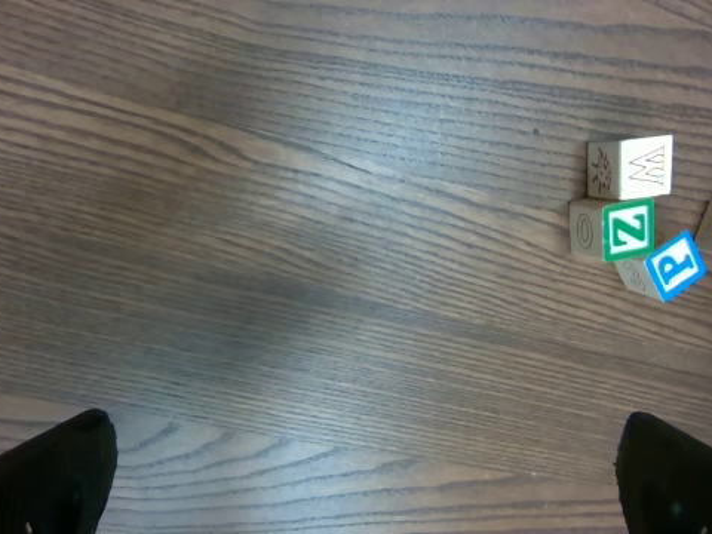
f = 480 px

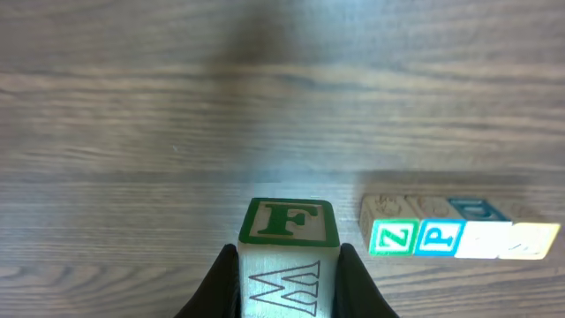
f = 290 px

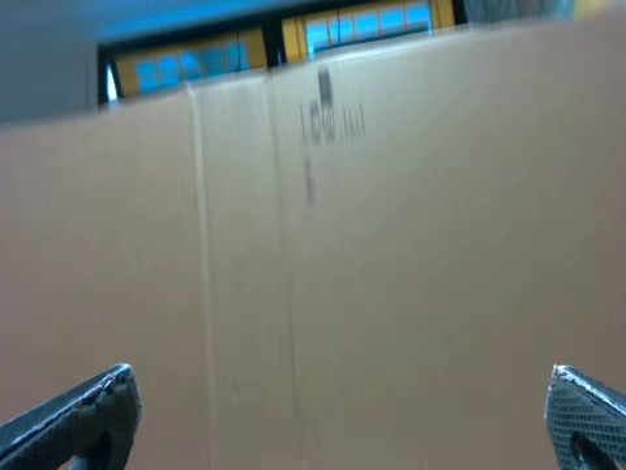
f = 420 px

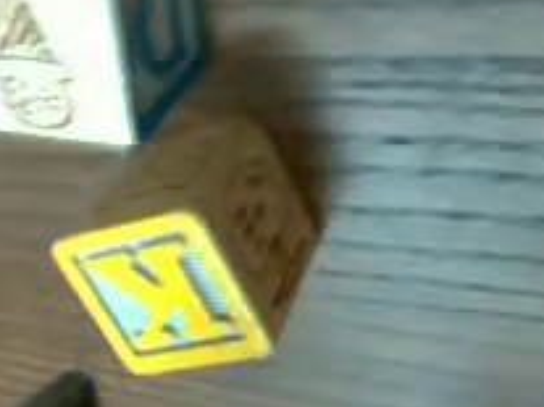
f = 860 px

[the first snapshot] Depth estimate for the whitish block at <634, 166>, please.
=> 0.243 m
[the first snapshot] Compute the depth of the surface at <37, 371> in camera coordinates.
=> 0.248 m
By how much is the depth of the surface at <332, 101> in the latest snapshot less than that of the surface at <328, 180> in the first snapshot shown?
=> 0.105 m
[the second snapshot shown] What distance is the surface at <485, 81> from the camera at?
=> 0.178 m
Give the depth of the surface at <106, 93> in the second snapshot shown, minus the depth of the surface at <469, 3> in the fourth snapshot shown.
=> 0.056 m
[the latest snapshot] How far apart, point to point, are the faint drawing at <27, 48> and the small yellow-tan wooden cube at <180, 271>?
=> 0.041 m
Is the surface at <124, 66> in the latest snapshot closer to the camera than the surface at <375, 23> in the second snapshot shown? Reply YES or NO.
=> YES
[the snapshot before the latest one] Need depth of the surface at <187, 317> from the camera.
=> 0.705 m
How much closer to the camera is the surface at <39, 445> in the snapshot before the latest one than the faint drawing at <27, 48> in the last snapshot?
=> 0.053 m
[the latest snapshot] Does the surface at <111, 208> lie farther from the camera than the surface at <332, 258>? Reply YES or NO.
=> NO
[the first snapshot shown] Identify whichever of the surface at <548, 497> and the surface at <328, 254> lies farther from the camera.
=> the surface at <548, 497>
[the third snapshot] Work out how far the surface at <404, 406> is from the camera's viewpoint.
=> 0.615 m
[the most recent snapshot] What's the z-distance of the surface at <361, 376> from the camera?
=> 0.183 m
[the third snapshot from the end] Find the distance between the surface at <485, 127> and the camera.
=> 0.190 m
